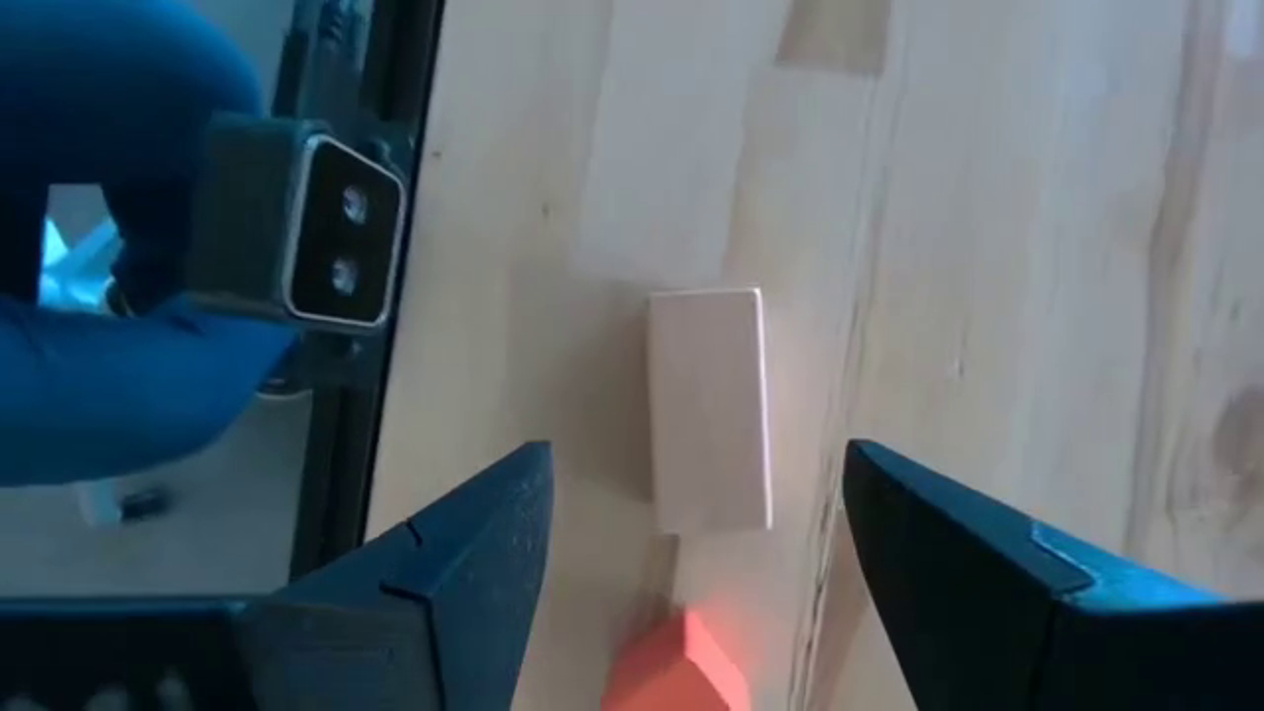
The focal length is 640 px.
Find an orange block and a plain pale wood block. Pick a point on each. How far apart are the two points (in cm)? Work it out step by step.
Orange block: pixel (674, 674), depth ≈ 15.9 cm
Plain pale wood block: pixel (708, 413), depth ≈ 16.5 cm
Offset in the image plane ≈ 6.5 cm
Depth offset = 16.5 − 15.9 = 0.6 cm
Straight-line distance = √(offset in the image plane² + depth offset²) = √(6.5² + 0.6²) = 6.5 cm
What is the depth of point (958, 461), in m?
0.185
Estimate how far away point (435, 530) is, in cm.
7.2
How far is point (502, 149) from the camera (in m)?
0.191
